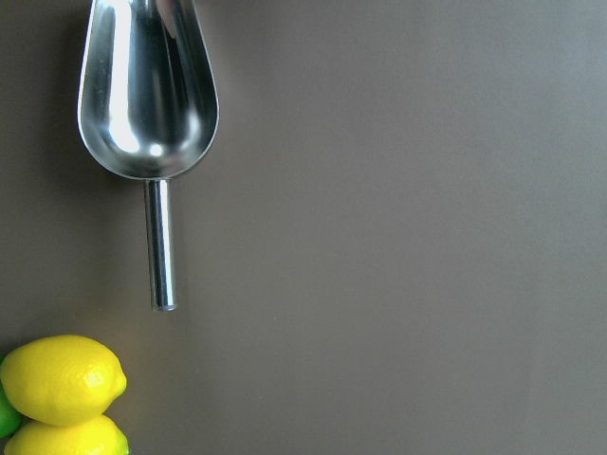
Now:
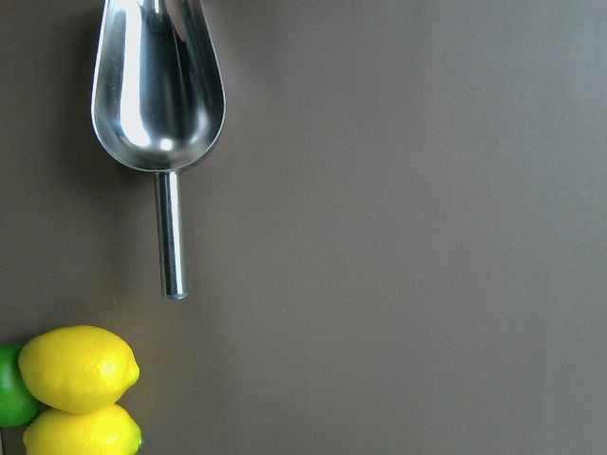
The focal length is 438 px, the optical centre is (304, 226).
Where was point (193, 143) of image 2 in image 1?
[184, 149]
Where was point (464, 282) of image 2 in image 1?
[454, 290]
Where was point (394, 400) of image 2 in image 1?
[383, 406]
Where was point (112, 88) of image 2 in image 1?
[99, 91]
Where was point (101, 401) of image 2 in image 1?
[87, 413]
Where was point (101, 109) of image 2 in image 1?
[87, 113]
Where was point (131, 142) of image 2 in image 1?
[119, 148]
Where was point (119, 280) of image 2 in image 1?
[105, 287]
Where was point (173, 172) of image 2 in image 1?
[163, 180]
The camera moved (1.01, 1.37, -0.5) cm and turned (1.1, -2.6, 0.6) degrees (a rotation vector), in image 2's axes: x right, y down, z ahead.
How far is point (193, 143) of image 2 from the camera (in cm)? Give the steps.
Match in image 1: (184, 149)
Lens distortion: small
With the camera's turn undone = (184, 149) rotated by (-1.1, 2.6, -0.6) degrees = (205, 160)
Parallax in y = 160 - 143 = 17 px
Pixels from centre = 160 - 226 = -66 px
Depth = (focal length * move down - pixels from centre * move ahead) / parallax = (438 * 1.37 - (-66) * (-0.5)) / 17 = (600.06 - 33) / 17 = 567.06 / 17 = 33.4 cm
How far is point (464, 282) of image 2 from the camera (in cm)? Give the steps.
Match in image 1: (454, 290)
Lens distortion: small
With the camera's turn undone = (454, 290) rotated by (-1.1, 2.6, -0.6) degrees = (478, 298)
Parallax in y = 298 - 282 = 16 px
Pixels from centre = 298 - 226 = 72 px
Depth = (focal length * move down - pixels from centre * move ahead) / parallax = (438 * 1.37 - 72 * (-0.5)) / 16 = (600.06 - (-36)) / 16 = 636.06 / 16 = 39.8 cm
